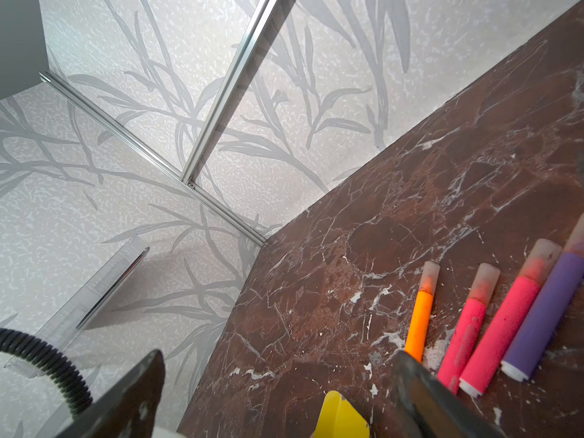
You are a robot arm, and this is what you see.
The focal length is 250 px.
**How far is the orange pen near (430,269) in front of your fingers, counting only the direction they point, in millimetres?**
That'd be 161 mm.

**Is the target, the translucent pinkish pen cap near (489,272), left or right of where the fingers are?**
From what I can see, right.

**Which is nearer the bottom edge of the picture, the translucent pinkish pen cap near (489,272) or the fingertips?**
The fingertips are nearer the bottom of the picture than the translucent pinkish pen cap near (489,272).

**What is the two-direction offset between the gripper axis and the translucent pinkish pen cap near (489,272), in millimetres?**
Move 200 mm right and 54 mm down.

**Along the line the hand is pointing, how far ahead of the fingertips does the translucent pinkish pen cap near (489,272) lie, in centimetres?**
Looks like 11.9 cm.

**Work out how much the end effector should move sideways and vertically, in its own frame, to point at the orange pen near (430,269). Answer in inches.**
Move the gripper 7.1 in right and 3.3 in down.

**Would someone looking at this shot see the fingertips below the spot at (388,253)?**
Yes.

